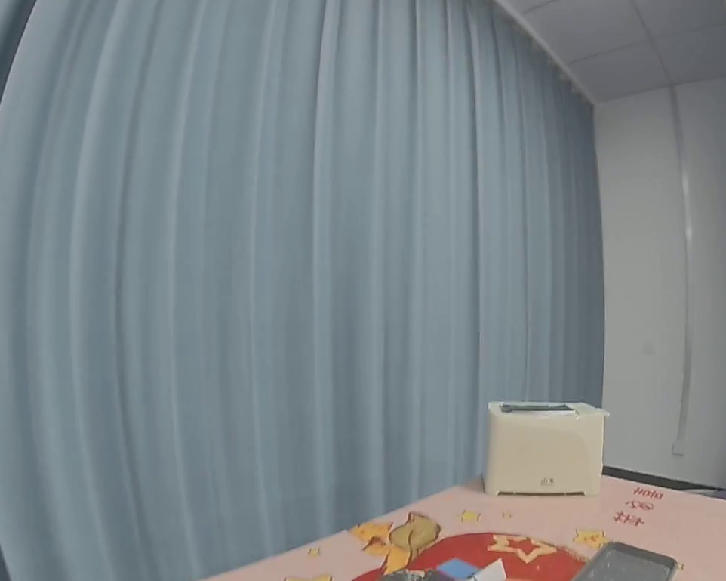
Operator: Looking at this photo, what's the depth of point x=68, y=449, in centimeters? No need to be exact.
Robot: 67 cm
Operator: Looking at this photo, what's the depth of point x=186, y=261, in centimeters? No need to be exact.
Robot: 89 cm
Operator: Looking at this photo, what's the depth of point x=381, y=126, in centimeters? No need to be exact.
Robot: 130 cm
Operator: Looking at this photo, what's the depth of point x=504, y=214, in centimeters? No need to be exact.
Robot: 172 cm
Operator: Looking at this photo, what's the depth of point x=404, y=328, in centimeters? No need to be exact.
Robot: 131 cm
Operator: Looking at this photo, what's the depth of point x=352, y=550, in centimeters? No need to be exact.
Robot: 46 cm
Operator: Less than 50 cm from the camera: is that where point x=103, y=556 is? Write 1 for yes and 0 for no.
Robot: 0
